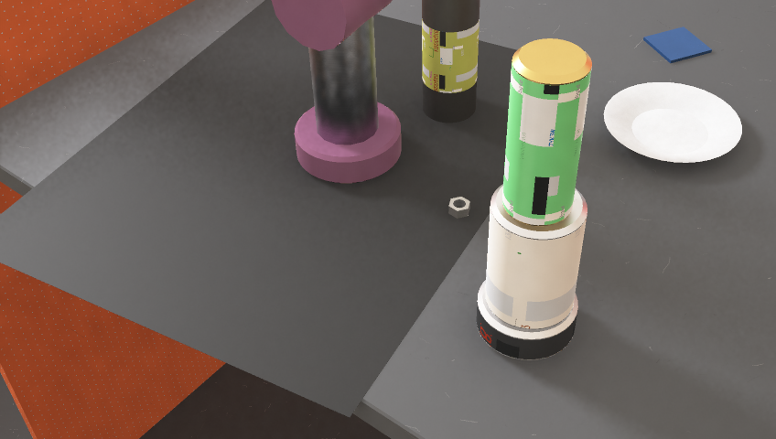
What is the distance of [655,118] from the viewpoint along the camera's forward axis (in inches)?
40.48

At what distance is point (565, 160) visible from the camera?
657 mm

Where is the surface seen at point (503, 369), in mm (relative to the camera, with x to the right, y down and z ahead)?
(97, 126, 785)

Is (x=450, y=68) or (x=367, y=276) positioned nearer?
(x=367, y=276)

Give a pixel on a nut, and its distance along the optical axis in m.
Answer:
[458, 207], 0.937 m

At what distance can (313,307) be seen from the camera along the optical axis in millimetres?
843

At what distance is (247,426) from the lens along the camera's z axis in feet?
6.086

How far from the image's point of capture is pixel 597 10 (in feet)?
3.962

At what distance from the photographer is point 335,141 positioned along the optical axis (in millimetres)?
958

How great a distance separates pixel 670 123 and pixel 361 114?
34.4 cm

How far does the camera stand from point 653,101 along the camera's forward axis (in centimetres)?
104.3

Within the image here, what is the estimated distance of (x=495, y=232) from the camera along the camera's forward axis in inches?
28.46

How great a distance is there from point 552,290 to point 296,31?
0.343 m

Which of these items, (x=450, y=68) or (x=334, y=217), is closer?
(x=334, y=217)

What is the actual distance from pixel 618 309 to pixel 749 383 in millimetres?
124

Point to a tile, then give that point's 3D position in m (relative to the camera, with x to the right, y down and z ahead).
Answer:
(677, 45), at (0.349, -0.210, 1.134)

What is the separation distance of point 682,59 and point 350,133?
1.425 feet

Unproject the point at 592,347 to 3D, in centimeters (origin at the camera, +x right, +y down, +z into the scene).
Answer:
(17.4, 10.9, 80.1)

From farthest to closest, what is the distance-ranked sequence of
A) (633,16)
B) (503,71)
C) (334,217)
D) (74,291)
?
(633,16) → (503,71) → (334,217) → (74,291)
